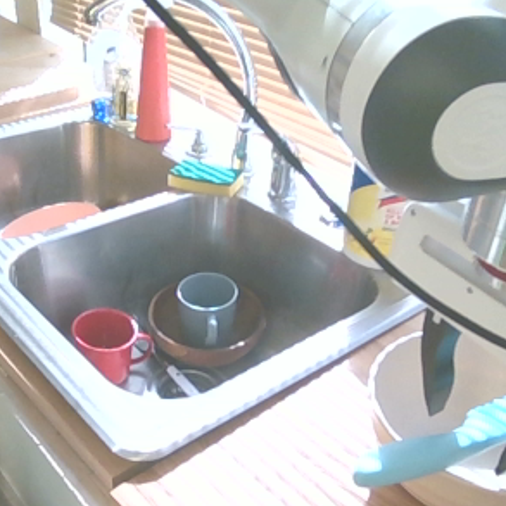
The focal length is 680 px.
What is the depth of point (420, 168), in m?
0.30
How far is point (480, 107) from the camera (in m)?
0.28
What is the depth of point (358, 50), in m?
0.31
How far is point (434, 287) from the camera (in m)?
0.47
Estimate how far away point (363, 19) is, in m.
0.32
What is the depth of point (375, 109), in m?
0.30
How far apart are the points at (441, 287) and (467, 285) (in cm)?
2.3
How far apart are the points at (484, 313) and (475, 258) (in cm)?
3.6
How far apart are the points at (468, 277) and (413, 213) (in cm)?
5.9
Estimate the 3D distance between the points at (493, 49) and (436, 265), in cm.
20.6
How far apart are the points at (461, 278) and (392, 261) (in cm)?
6.5
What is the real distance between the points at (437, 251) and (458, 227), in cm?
3.0
